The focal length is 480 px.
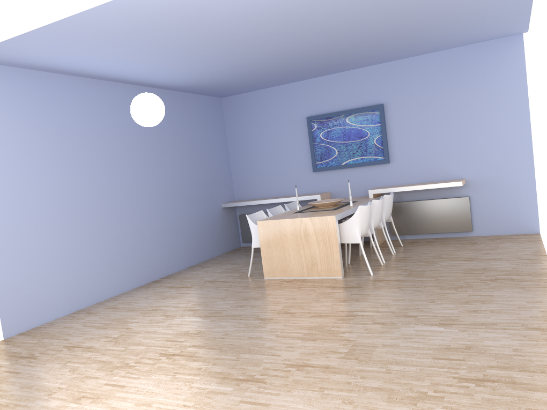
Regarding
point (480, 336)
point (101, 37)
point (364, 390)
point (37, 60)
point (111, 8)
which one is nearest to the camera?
point (364, 390)

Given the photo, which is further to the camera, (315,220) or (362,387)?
(315,220)

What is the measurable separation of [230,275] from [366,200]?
217 centimetres

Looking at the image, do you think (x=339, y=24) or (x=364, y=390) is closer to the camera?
(x=364, y=390)

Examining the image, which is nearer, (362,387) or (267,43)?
(362,387)

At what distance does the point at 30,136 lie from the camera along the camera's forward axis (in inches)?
198

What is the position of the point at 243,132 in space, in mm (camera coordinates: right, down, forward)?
(-523, -1282, 8363)

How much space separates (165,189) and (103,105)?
1.50 m

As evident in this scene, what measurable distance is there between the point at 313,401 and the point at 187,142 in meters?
5.48

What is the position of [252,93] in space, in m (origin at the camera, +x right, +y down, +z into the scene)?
(-0.37, -1.92, 8.20)

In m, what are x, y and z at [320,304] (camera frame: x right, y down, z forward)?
(0.45, 0.93, 4.48)

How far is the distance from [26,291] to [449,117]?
5837 millimetres

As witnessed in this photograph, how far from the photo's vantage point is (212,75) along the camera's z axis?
6512mm

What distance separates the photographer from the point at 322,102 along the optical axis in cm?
766

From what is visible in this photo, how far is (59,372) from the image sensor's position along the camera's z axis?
356 cm

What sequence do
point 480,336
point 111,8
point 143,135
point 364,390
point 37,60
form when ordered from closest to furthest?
1. point 364,390
2. point 480,336
3. point 111,8
4. point 37,60
5. point 143,135

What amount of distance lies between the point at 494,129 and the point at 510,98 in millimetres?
445

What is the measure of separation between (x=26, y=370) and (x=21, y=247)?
62.0 inches

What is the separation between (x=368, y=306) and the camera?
423 cm

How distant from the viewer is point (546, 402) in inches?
92.3

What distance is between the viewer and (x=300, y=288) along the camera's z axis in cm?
517

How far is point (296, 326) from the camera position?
3944 mm

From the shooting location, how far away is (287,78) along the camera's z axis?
7415 millimetres
